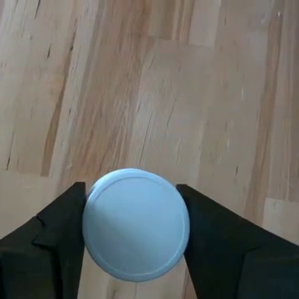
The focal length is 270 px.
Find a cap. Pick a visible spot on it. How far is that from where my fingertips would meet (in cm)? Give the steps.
Where the fingertips would meet: at (135, 199), depth ~ 11.0 cm
Cap: at (135, 224), depth ~ 8.7 cm
Ahead = object depth - fingertip depth = 8.7 - 11.0 = -2.3 cm
Right of the fingertips ~ -0.2 cm
Down from the fingertips ~ 0.4 cm
Straight-line distance = sqrt(ahead**2 + right**2 + down**2) = sqrt((-2.3)**2 + (-0.2)**2 + 0.4**2) = 2.3 cm
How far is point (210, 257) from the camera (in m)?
0.077
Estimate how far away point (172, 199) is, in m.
0.089
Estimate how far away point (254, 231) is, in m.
0.068
